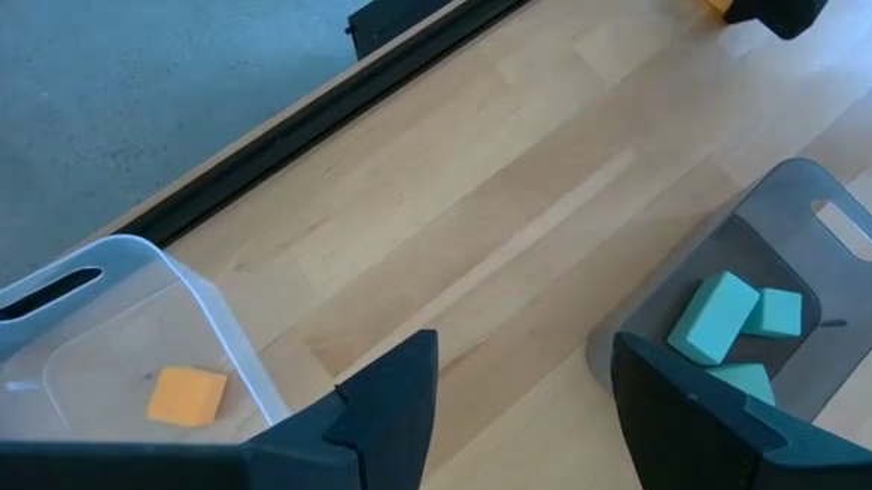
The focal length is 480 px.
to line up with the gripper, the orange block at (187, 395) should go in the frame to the right.
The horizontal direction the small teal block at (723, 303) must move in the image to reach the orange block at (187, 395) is left.
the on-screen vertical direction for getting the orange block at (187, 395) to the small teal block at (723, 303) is up
